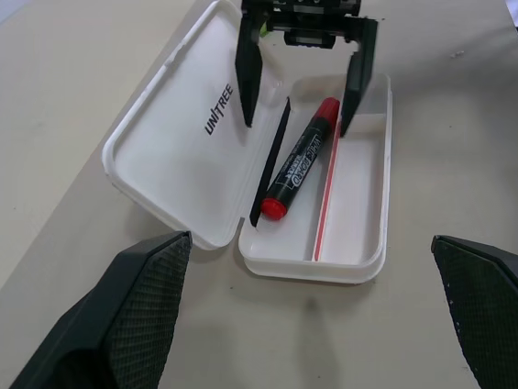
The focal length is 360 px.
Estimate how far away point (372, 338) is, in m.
0.185
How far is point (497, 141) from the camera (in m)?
0.244
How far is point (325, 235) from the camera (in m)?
0.227
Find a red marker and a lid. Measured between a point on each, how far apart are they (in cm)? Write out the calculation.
Red marker: pixel (282, 192), depth ≈ 23.7 cm
Lid: pixel (182, 153), depth ≈ 21.2 cm
Offset across the image ≈ 6.2 cm
Depth offset = 23.7 − 21.2 = 2.5 cm
Distance = √(offset across the image² + depth offset²) = √(6.2² + 2.5²) = 6.7 cm
